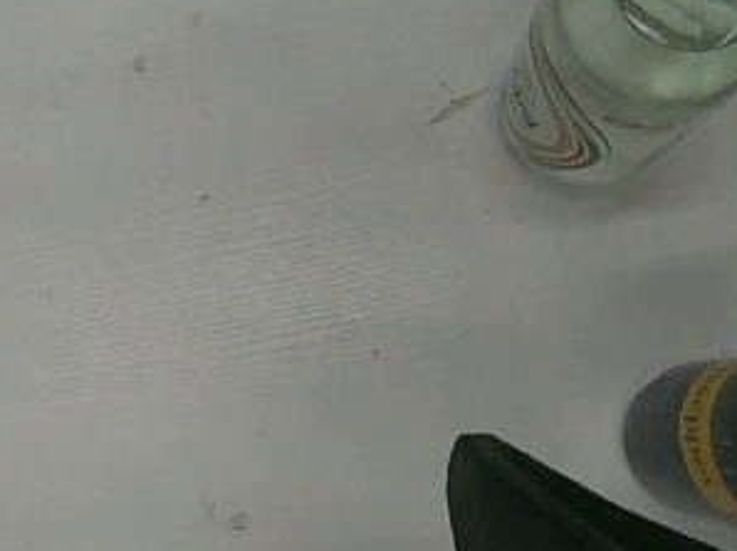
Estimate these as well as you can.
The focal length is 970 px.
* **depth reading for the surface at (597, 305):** 39.4cm
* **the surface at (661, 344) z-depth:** 39.2cm
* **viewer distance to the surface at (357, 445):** 38.0cm
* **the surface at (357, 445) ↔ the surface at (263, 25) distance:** 17.7cm
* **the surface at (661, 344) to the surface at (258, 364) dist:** 15.5cm
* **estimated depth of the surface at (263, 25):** 40.7cm
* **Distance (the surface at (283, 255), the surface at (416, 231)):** 5.4cm
